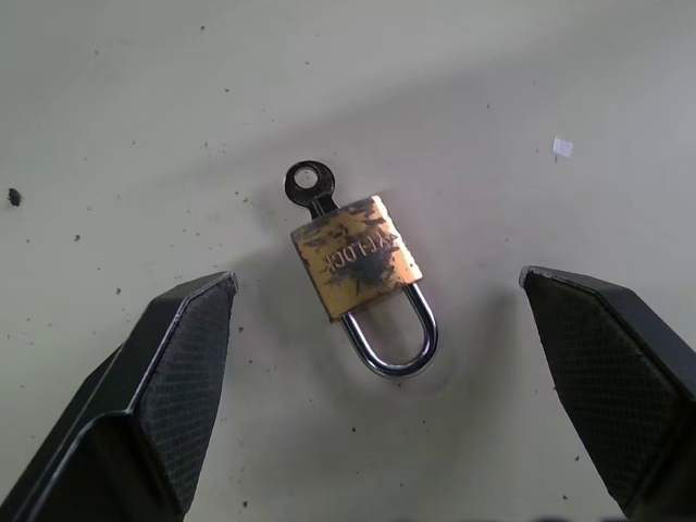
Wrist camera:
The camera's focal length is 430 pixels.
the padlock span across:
2.3 cm
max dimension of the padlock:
6.0 cm
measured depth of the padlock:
10.0 cm
